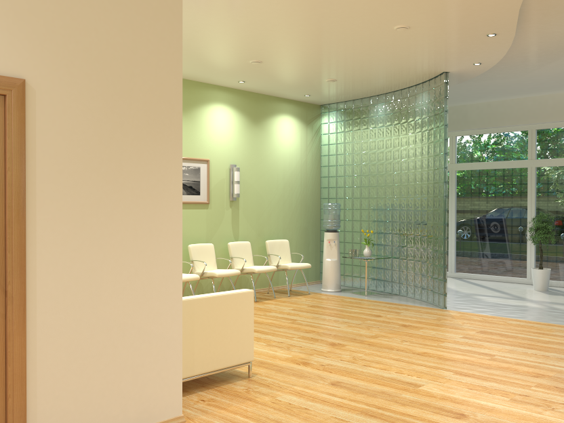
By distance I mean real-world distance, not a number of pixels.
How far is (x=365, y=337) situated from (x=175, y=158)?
11.7ft

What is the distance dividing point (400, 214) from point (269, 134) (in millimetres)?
2609

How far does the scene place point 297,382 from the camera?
16.2ft

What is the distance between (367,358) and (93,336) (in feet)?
9.67

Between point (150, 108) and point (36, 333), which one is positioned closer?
point (36, 333)

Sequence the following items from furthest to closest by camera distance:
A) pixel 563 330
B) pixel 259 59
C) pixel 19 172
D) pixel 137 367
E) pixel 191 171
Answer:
pixel 191 171 > pixel 259 59 > pixel 563 330 > pixel 137 367 > pixel 19 172

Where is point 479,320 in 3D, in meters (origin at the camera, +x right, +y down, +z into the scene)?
(2.53, 1.39, 7.60)

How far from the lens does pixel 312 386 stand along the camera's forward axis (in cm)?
482

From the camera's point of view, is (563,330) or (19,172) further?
(563,330)

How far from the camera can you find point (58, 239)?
3.42 meters

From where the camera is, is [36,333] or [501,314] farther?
[501,314]

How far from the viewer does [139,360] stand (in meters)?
3.80

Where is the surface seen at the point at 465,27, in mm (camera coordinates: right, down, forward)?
(1943, -1950, 6325)

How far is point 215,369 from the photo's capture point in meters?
4.78

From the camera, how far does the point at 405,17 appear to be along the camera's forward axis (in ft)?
19.7

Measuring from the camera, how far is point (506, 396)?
453 cm

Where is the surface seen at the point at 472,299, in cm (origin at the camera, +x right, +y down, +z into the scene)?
(300, 138, 935)

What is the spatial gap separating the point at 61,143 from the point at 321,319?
16.2 feet

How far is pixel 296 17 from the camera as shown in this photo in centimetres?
609

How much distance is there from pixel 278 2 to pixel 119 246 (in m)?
3.06

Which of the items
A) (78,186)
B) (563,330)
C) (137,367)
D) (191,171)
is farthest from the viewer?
(191,171)

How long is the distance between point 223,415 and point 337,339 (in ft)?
8.44

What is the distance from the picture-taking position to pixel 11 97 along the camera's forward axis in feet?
10.6
